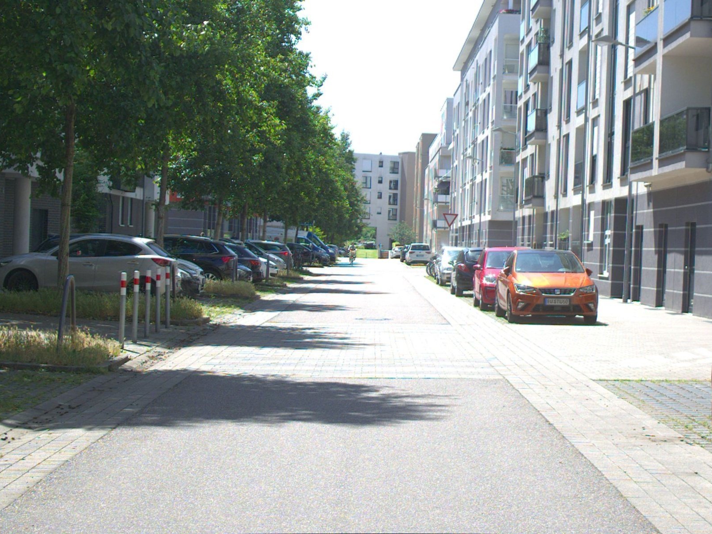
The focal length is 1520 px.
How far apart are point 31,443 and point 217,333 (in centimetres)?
1334

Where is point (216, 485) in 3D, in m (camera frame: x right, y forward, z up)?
(-0.86, 9.44, -1.35)

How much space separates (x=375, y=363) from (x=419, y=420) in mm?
6217

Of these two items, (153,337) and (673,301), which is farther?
(673,301)

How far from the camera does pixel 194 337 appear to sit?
23.7 m

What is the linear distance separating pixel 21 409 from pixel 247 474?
4025mm

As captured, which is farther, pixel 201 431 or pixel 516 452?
pixel 201 431

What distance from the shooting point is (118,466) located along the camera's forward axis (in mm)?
10073

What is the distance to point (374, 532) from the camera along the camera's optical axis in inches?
316

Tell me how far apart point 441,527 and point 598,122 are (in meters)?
47.3

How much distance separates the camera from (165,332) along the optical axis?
24.0m

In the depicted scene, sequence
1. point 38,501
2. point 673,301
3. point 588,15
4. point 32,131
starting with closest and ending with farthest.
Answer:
point 38,501 → point 32,131 → point 673,301 → point 588,15

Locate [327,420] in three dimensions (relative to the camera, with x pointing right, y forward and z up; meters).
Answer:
(-0.24, 12.91, -1.29)

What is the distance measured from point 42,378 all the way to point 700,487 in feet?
28.2

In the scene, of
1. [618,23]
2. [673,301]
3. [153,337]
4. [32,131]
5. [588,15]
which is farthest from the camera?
[588,15]

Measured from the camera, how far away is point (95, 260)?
32193mm

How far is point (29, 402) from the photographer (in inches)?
553

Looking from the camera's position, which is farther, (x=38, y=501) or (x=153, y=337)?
(x=153, y=337)

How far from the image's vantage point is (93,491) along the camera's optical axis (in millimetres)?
9126

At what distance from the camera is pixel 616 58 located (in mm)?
49759

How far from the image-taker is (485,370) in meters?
18.5

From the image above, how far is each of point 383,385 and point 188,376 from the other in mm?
2358

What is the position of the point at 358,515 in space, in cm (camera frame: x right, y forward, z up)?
(2, 855, -138)
